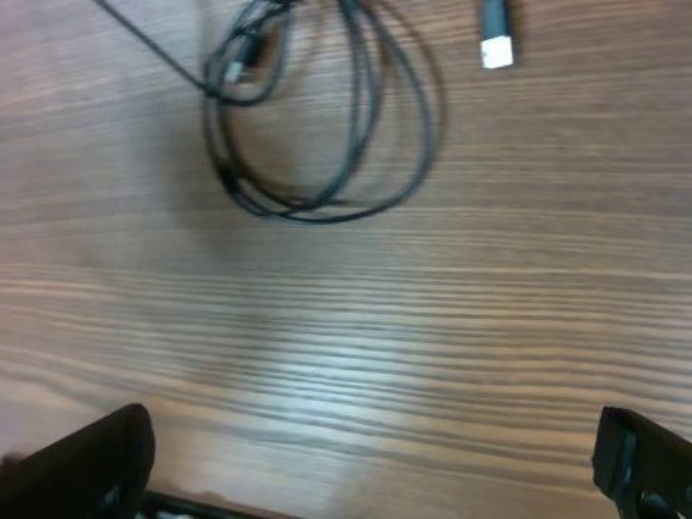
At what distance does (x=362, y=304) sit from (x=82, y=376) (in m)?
0.30

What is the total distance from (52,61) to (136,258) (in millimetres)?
146

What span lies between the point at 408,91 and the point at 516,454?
0.749 feet

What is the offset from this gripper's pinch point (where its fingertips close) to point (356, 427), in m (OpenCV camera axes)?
(0.001, 0.085, 0.238)

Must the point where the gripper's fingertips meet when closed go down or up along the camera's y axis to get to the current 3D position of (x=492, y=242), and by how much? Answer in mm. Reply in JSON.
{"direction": "up", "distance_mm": 44}

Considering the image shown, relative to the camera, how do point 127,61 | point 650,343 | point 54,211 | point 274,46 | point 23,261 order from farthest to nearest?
point 23,261, point 54,211, point 127,61, point 274,46, point 650,343

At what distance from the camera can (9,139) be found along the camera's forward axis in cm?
37.8

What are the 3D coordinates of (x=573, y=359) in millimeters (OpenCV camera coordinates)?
(127, 56, 252)

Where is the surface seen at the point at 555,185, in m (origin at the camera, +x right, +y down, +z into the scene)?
(0.106, -0.037, 0.227)

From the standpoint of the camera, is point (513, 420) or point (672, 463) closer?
point (672, 463)

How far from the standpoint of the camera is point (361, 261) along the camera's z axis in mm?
287

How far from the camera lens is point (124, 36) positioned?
0.997 feet

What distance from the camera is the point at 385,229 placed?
0.895 ft

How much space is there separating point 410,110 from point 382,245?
0.08 metres

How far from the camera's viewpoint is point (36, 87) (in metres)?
0.35

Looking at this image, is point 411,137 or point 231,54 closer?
point 411,137

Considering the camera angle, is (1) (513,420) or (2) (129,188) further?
(2) (129,188)

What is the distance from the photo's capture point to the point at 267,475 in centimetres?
38.9

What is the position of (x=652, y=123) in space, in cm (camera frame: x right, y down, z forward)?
(14.0, -6.2, 20.1)

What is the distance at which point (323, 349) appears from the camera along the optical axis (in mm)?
321

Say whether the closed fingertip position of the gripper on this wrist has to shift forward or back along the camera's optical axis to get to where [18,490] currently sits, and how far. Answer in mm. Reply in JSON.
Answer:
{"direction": "back", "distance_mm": 30}

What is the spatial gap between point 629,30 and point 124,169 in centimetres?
31.7

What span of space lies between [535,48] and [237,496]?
41.1cm

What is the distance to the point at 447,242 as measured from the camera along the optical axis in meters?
0.26

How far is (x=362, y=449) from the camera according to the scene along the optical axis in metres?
0.34

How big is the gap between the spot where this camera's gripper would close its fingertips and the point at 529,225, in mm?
177

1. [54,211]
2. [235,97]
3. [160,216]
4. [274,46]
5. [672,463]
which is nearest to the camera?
[672,463]
